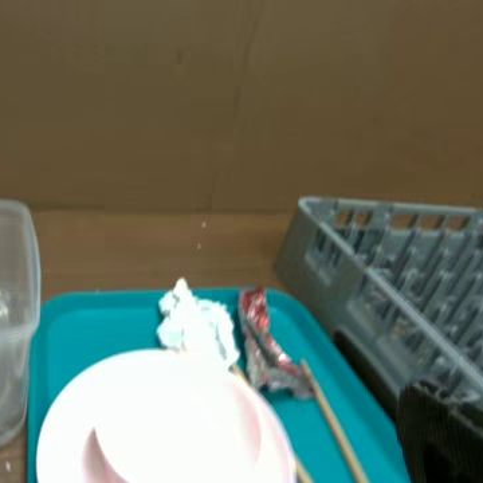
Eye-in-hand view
Which direction word would guide someone correctly about where the white tissue is relative to the red-and-silver wrapper, left or right? -> left
With x increasing to the right across the image, is the x-coordinate of the white tissue less than that of the red-and-silver wrapper? -> yes
Assuming x increases rightward, does the teal tray at <99, 324> have a smaller x-coordinate than the image's centre pixel? -> yes
To reach the teal tray at <99, 324> from the image centre, should the gripper move towards or away from the image's right edge? -> away from
